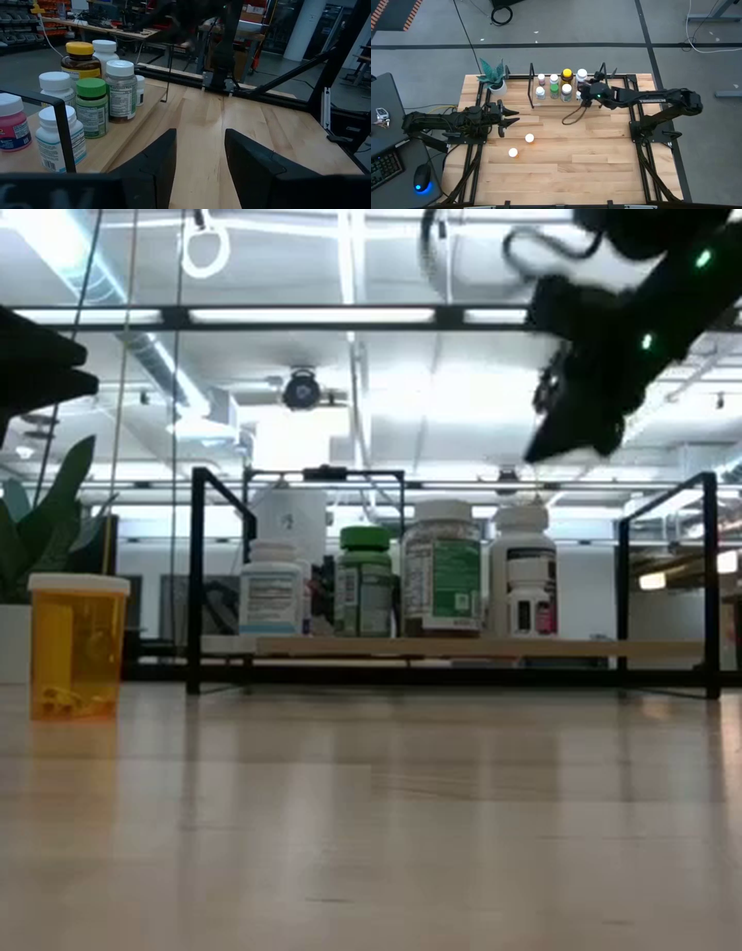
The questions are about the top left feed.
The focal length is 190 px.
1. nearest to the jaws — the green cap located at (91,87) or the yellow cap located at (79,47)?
the green cap
